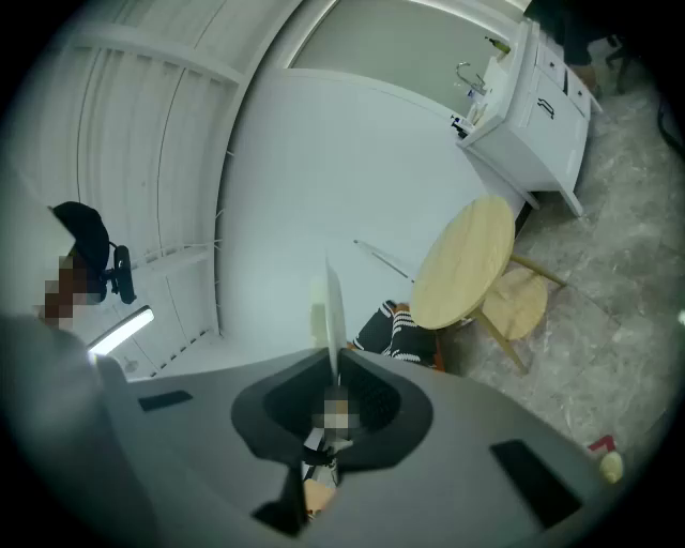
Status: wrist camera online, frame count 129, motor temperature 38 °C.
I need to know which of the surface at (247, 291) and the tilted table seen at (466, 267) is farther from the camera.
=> The surface at (247, 291)
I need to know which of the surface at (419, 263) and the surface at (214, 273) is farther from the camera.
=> The surface at (214, 273)
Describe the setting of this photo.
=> It is an indoor room with white walls and a grey marbled floor.
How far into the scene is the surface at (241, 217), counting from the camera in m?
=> 1.44 m
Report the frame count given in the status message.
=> The frame count is 129.
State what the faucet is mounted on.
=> The faucet is on top of a white cabinet.
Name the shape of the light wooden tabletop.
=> The wooden tabletop is round.
